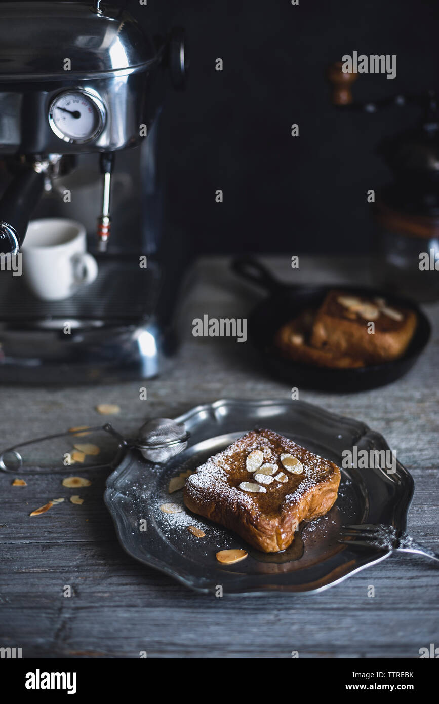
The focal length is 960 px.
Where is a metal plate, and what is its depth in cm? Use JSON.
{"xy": [259, 566], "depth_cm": 78.4}
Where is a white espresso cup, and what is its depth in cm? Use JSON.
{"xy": [56, 258], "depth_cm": 102.2}
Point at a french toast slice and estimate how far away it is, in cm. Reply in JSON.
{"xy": [262, 489], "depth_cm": 82.8}
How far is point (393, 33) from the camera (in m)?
1.199
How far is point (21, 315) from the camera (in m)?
1.024
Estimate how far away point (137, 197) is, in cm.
111.1
